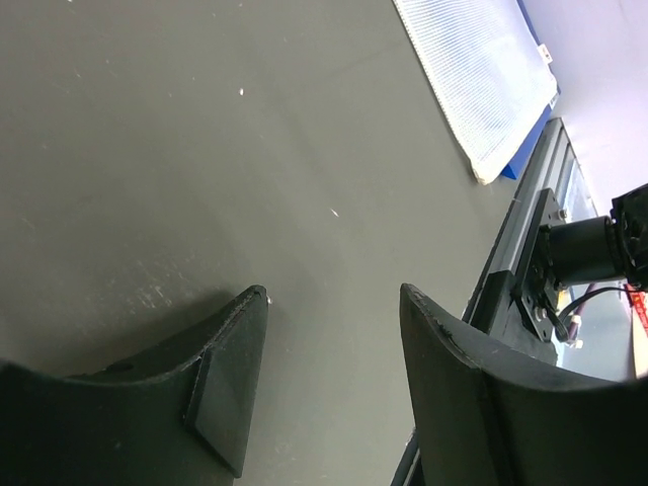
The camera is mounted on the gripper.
**Question:** Depth of the point at (556, 343) from the viewer?
**Answer:** Maybe 15.6 inches.

**Question:** Of the two, the point at (296, 405) and the point at (532, 156), which is closest to the camera?
**Answer:** The point at (296, 405) is in front.

**Question:** farther from camera: the point at (57, 106) or the point at (627, 347)?
**Answer:** I'd go with the point at (627, 347).

**Question:** Is the point at (471, 73) further away from the camera than the point at (391, 142)?
**Answer:** Yes.

**Question:** Find the real distance, not the image one, between the point at (532, 156) and the point at (391, 142).
**Answer:** The distance is about 12.5 inches.

